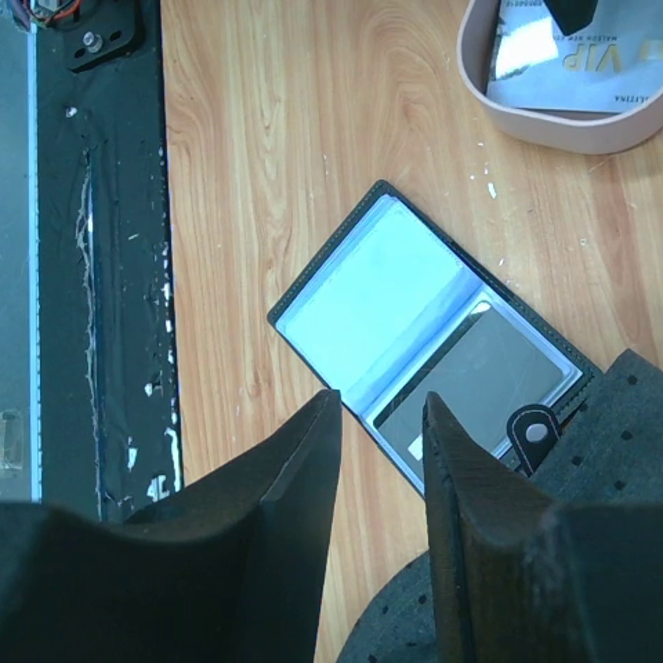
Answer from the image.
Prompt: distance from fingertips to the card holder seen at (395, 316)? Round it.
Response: 16 cm

